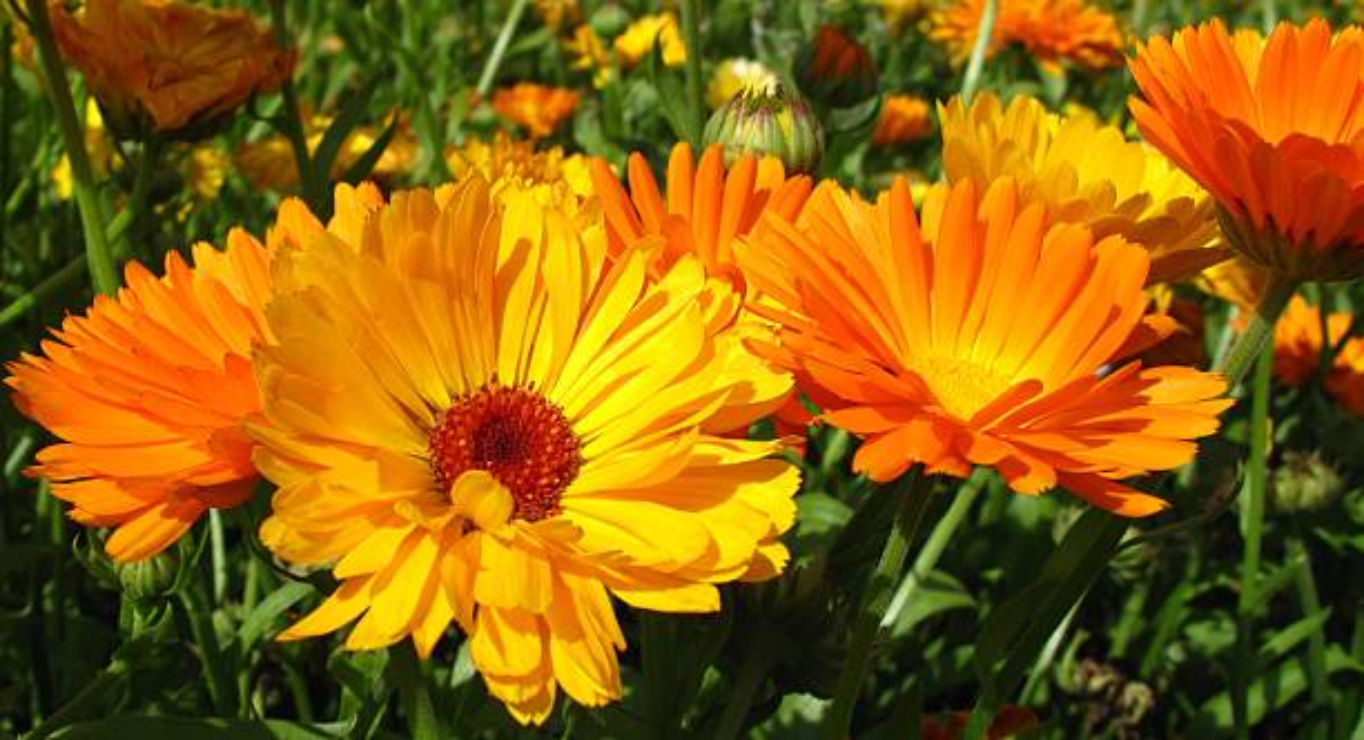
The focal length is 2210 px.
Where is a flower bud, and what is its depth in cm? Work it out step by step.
Position in the image: (767, 128)
Edge pixels: (712, 117), (823, 139)
Size in the image = √((823 − 712)² + (139 − 117)²) = 113 px
Physical size ≈ 1.7 cm
Depth = focal length × physical size ÷ size in the image = 2210 × 1.7 ÷ 113 = 33.2 cm
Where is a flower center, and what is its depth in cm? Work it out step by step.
Position in the image: (509, 446)
Edge pixels: (440, 417), (576, 475)
Size in the image = √((576 − 440)² + (475 − 417)²) = 148 px
Physical size ≈ 1.8 cm
Depth = focal length × physical size ÷ size in the image = 2210 × 1.8 ÷ 148 = 26.9 cm
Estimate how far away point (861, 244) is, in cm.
25.5
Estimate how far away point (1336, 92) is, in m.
0.271
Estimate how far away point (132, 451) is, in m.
0.241
